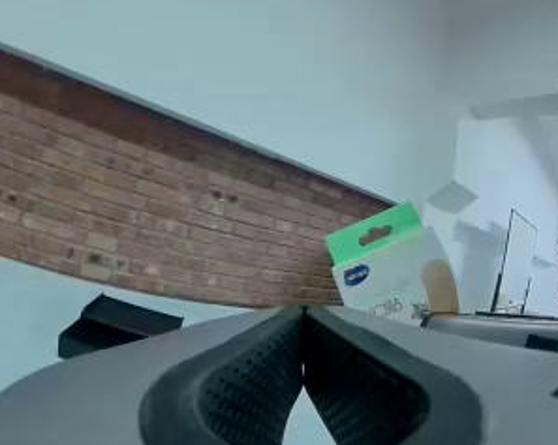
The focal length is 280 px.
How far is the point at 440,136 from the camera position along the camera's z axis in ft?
4.82

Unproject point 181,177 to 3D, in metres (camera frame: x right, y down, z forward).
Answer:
(-0.376, -0.165, 1.053)

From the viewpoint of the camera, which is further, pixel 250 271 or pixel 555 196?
pixel 555 196

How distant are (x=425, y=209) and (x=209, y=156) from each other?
1.23 meters

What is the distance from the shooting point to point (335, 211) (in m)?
1.44

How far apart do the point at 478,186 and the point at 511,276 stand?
126.8 centimetres

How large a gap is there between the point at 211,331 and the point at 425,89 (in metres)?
1.90

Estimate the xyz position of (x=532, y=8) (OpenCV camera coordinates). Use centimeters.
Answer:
(162.7, -129.4, 106.7)

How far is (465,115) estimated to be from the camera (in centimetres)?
143.0

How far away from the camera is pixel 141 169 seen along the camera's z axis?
978 mm

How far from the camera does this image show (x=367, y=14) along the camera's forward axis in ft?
3.95

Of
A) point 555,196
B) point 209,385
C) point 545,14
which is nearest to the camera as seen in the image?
point 209,385

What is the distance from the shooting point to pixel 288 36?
101.7cm

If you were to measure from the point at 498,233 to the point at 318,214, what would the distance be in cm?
199.7

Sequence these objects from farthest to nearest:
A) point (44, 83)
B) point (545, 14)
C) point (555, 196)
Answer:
point (555, 196) > point (545, 14) > point (44, 83)

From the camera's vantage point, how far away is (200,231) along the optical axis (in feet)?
3.68

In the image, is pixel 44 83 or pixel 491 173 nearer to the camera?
pixel 44 83

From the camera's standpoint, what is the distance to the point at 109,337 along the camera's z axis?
2.067ft

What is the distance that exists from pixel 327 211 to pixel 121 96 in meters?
1.05

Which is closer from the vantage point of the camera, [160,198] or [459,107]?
[160,198]

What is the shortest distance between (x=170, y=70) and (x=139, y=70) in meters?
0.10

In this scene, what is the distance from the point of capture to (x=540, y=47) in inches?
41.85

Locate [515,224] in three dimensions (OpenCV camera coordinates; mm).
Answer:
(2064, 100, 2047)
